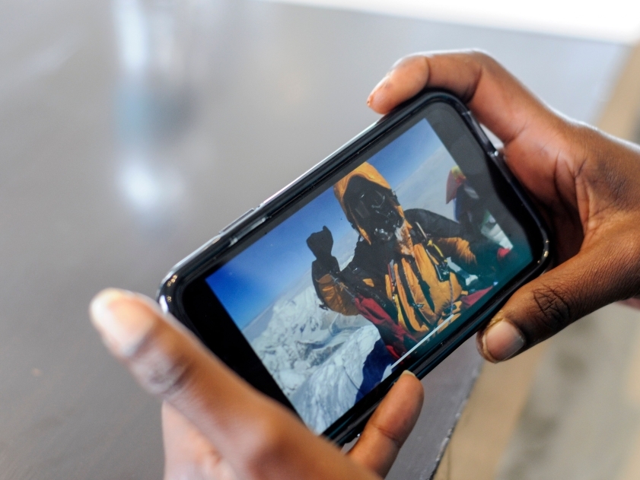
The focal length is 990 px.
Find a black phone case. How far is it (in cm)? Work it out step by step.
Position in the image: (300, 190)
Endpoints: (157, 297), (531, 202)
Size in pixels = √((531 - 157)² + (297 - 202)²) = 386 px
Real size ≈ 14.3 cm
Distance = focal length · real size / size in pixels = 990 · 14.3 / 386 = 36.7 cm
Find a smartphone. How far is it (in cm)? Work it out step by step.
Position in the image: (365, 267)
Endpoints: (222, 358), (508, 173)
Size in pixels = √((508 - 222)² + (358 - 173)²) = 341 px
Real size ≈ 12.8 cm
Distance = focal length · real size / size in pixels = 990 · 12.8 / 341 = 37.2 cm
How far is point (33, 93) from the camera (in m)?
0.504
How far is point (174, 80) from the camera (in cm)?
53.0
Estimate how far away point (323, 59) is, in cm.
55.5
